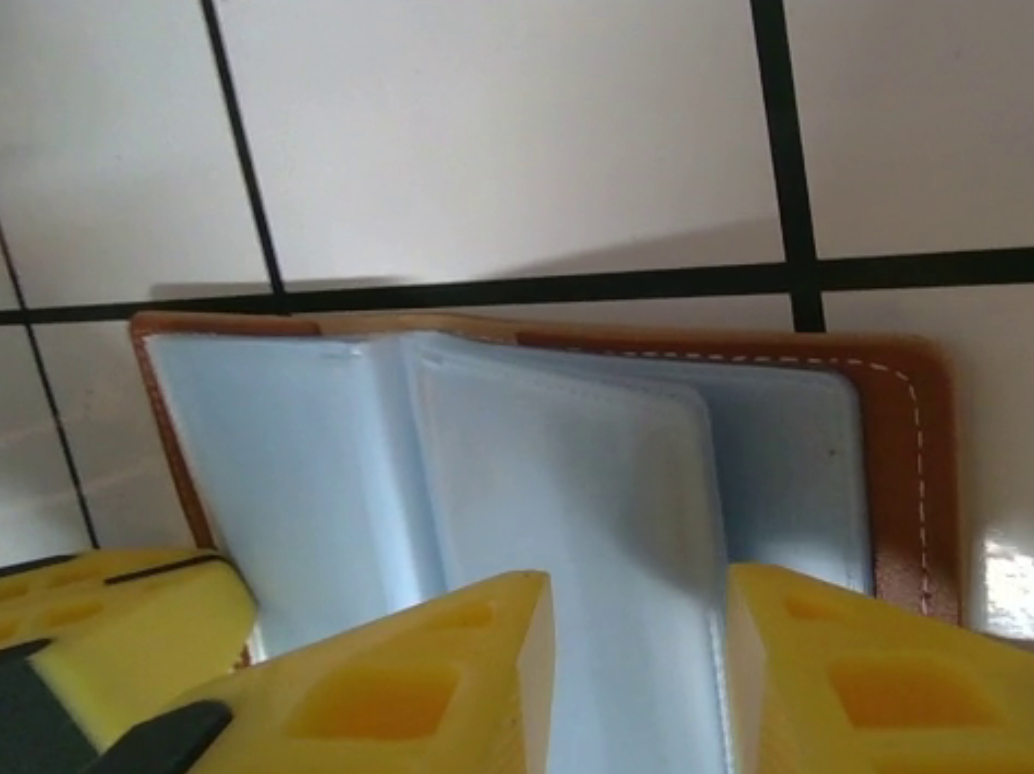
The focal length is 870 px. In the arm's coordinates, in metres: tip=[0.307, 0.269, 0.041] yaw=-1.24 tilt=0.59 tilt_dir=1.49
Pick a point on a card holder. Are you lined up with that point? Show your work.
Card holder: at (573, 479)
Spot straight below the gripper: (680, 571)
Offset right in the picture ≈ -0.015 m
Offset up in the picture ≈ 0.007 m
Picture right, in the arm's axes = (cos(yaw), sin(yaw)) = (cos(-1.24), sin(-1.24)) = (0.325, -0.946)
Picture up, in the arm's axes = (-sin(yaw), cos(yaw)) = (0.946, 0.325)
Move = offset right × picture right + offset up × picture up = -0.015 × (0.325, -0.946) + 0.007 × (0.946, 0.325) = (0.002, 0.016) m
Target = tip + move = (0.307, 0.269) + (0.002, 0.016) = (0.309, 0.285) m
Length of the move = √(0.002² + 0.016²) = 0.016 m
Lined up (within 0.02 m)? 0.016 < 0.02, so yes
